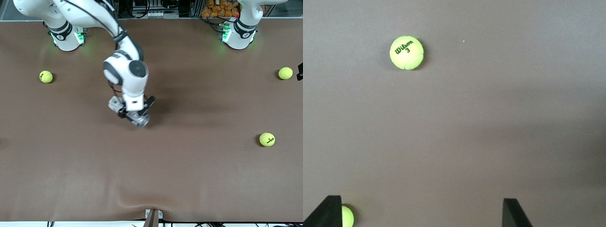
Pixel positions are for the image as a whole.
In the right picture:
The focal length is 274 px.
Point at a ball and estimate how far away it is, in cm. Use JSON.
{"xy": [407, 53], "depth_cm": 53.6}
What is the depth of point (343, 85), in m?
0.611
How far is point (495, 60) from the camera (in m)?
0.597
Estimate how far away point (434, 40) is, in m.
0.590
